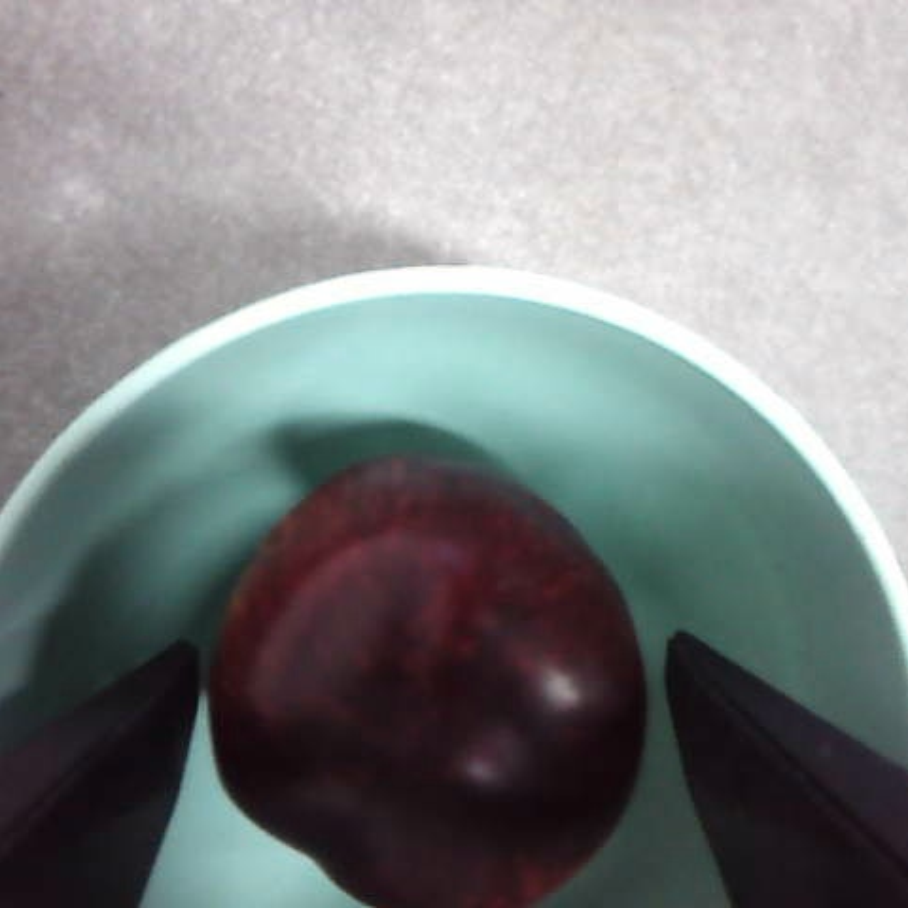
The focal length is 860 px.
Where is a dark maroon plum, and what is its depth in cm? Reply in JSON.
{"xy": [422, 689], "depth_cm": 9.7}
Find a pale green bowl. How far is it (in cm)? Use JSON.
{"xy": [441, 286], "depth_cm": 10.5}
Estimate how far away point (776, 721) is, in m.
0.094
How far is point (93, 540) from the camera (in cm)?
11.6
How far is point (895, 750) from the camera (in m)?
0.110
